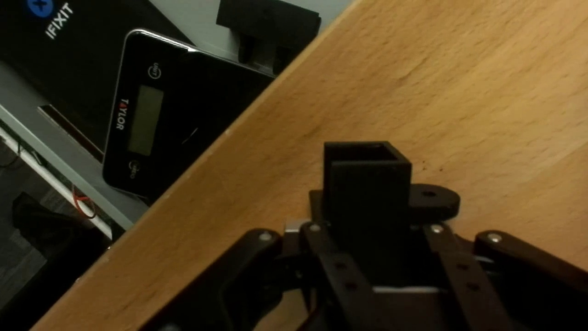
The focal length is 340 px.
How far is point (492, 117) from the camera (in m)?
0.151
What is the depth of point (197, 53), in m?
0.276
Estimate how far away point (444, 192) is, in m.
0.149
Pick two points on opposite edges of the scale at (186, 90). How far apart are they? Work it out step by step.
True size ≈ 14.5 cm
Edge pixels: (150, 198), (202, 51)
Size in pixels = √((202 − 150)² + (198 − 51)²) = 156 px
